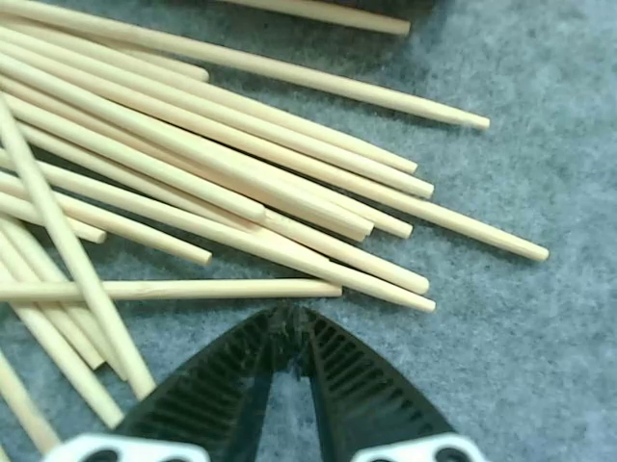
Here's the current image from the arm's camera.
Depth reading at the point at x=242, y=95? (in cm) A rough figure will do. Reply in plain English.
Estimated at 15 centimeters.

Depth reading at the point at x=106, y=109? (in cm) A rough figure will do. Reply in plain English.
The camera is 13 centimeters from the point at x=106, y=109.

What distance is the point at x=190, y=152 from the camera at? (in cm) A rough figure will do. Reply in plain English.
That's 13 centimeters.

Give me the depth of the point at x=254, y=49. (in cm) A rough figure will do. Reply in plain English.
It's 15 centimeters away.

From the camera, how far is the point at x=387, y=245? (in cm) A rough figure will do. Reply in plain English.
Depth: 14 centimeters.

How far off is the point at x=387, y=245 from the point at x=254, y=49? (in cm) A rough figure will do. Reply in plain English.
roughly 8 centimeters

